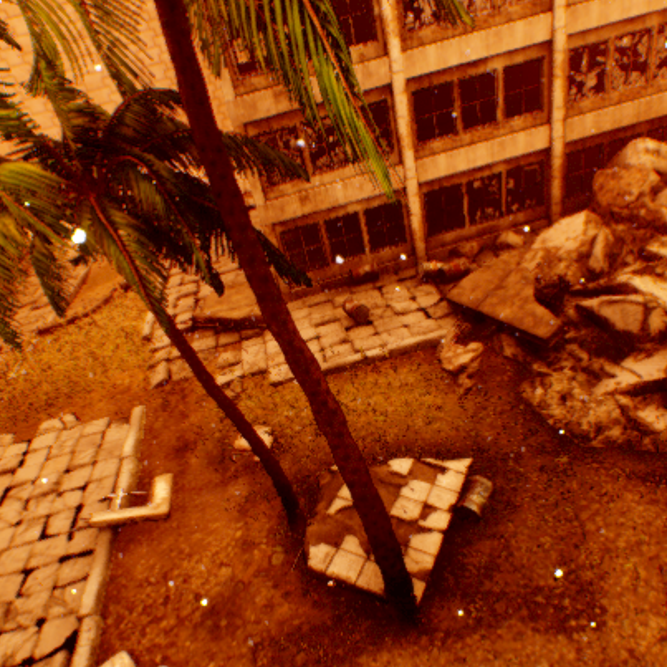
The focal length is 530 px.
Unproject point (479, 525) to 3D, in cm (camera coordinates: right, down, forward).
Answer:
(284, 377, 990)

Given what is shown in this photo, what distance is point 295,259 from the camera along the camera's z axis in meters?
22.2

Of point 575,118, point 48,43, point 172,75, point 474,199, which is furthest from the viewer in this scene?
point 172,75

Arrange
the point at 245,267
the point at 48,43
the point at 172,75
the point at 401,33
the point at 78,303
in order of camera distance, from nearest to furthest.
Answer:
the point at 245,267, the point at 48,43, the point at 401,33, the point at 78,303, the point at 172,75

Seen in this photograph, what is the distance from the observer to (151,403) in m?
16.6

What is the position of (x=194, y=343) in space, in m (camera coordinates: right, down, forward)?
(-4.80, 0.45, 18.34)

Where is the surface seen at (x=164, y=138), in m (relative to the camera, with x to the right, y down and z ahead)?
(-2.28, -2.55, 7.58)

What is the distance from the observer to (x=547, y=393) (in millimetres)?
12525

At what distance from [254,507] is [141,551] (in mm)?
2662

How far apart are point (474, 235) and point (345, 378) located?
27.8ft

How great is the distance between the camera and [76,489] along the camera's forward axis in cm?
1365

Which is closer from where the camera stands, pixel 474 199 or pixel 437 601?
pixel 437 601

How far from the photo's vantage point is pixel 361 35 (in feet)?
98.7

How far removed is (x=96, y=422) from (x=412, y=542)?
37.7 feet

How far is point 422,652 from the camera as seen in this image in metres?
7.62

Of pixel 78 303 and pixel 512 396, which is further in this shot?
pixel 78 303

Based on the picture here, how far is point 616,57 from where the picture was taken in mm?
25459

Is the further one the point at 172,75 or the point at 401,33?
the point at 172,75

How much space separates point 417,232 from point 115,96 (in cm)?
4833

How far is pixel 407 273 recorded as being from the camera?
19.2m

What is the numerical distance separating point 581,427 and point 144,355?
1394 centimetres

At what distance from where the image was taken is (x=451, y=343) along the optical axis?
1402cm

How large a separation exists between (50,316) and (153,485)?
15516 millimetres
